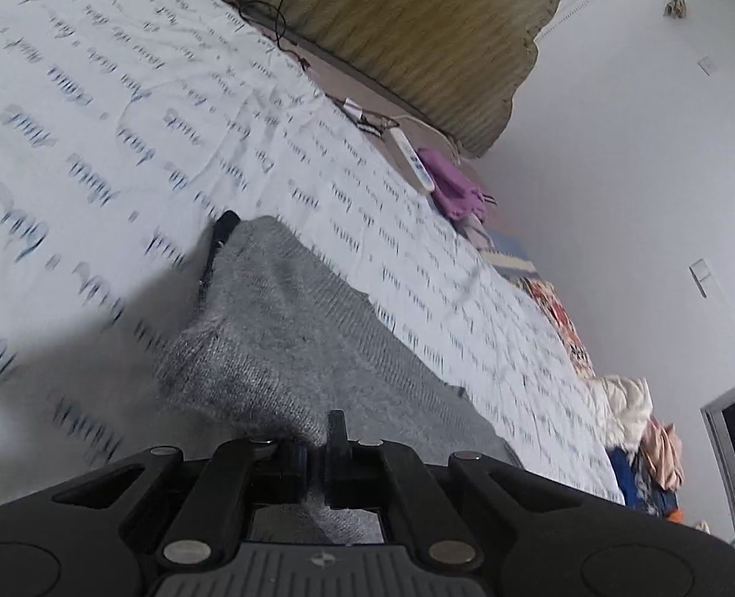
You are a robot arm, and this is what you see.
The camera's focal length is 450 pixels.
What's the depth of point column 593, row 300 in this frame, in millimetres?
It's roughly 2030 millimetres from the lens.
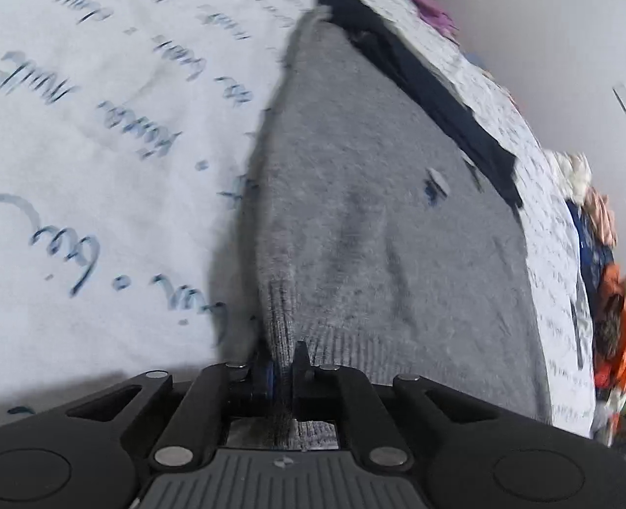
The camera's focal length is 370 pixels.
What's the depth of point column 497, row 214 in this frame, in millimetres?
It's roughly 440 millimetres from the lens.
